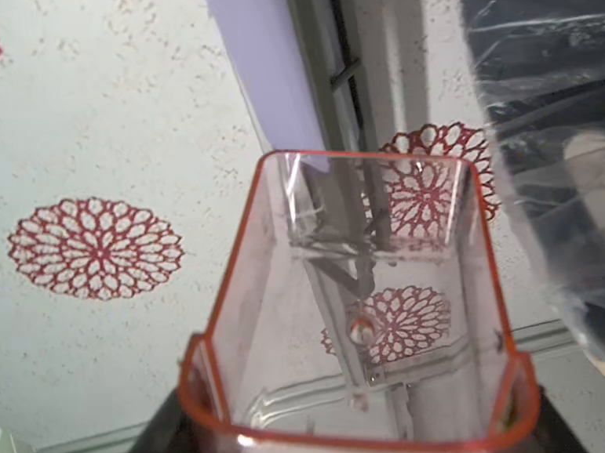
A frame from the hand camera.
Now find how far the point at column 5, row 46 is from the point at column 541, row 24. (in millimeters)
387 mm
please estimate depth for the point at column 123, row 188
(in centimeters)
53.3 cm
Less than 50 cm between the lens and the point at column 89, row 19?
Yes
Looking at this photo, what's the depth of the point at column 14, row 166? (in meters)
0.496 m
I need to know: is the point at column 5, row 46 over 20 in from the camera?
No
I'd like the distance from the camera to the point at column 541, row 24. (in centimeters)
18.3 cm
